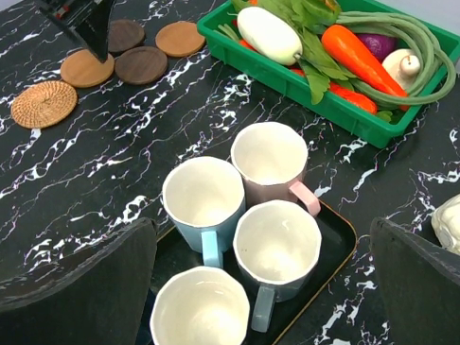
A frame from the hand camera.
Dragging the woven coaster seen at (44, 104) to the left in the image: toward the centre or away from the centre? Answer in JSON.
Answer: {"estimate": "away from the centre"}
For someone behind the camera facing the same way, is the woven coaster seen at (44, 104) on their left-hand side? Answer in JSON.
Answer: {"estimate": "yes"}
